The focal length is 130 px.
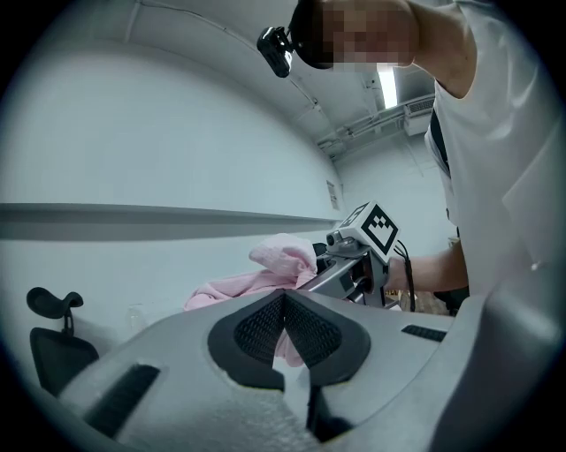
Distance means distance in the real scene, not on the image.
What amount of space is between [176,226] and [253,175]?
668mm

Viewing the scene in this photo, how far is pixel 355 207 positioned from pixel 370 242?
288.9 centimetres

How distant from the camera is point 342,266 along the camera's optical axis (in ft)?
0.50

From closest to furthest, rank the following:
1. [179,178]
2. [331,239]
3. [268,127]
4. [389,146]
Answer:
[331,239]
[179,178]
[268,127]
[389,146]

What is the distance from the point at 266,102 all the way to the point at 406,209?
2.90 metres

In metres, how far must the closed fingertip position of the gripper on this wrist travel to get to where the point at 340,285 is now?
0.07

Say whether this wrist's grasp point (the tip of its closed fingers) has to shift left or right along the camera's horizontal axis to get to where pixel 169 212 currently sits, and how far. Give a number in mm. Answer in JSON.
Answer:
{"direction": "left", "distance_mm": 650}

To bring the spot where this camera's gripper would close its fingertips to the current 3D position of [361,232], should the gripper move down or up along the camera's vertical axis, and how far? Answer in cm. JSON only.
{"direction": "up", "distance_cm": 4.4}

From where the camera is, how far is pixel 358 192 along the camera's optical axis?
2.58 metres

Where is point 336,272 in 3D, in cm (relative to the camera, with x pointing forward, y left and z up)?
(14.6, -6.2, -5.5)

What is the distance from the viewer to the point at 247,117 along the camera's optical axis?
1.09 m

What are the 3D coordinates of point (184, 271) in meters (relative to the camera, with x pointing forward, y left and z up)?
(0.666, 0.582, -0.274)

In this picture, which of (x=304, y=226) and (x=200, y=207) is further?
(x=304, y=226)

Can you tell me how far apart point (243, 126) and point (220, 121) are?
9.26 inches

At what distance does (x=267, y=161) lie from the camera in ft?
3.90

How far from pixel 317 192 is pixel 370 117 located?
5.937 feet

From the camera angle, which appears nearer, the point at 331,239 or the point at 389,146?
the point at 331,239

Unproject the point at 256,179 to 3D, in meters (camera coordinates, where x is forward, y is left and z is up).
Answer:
(1.044, 0.211, 0.371)

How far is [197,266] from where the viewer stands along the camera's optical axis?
2.402ft

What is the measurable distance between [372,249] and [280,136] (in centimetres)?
172.3

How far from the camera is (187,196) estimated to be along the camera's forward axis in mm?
635

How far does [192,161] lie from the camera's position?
0.68 m

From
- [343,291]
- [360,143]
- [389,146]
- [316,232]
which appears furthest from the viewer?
[360,143]

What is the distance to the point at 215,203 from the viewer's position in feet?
2.46

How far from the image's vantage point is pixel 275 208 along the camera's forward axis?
1.13m

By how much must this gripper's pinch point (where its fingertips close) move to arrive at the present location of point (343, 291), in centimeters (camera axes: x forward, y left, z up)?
(3.3, -6.4, -2.6)

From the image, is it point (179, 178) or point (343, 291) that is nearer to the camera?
point (343, 291)
